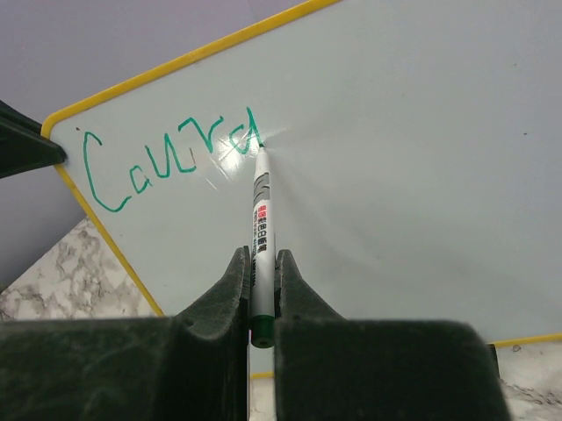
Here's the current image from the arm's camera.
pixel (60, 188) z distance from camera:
630 millimetres
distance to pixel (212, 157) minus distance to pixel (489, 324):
-41 millimetres
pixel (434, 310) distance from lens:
266 millimetres
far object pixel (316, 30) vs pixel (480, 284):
Pixel (480, 284)
